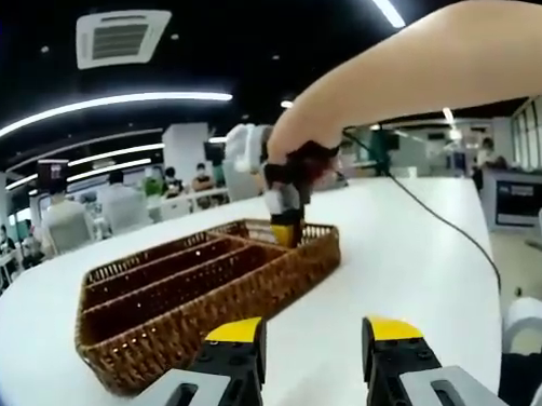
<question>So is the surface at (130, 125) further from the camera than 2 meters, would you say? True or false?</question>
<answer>true</answer>
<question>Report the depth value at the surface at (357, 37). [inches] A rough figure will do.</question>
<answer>~89 inches</answer>
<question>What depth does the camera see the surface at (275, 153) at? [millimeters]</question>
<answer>~285 millimeters</answer>
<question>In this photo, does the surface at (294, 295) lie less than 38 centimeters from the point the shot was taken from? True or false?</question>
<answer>true</answer>
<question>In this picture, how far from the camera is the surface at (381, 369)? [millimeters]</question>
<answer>~57 millimeters</answer>
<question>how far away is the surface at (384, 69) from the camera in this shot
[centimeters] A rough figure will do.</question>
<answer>~16 centimeters</answer>
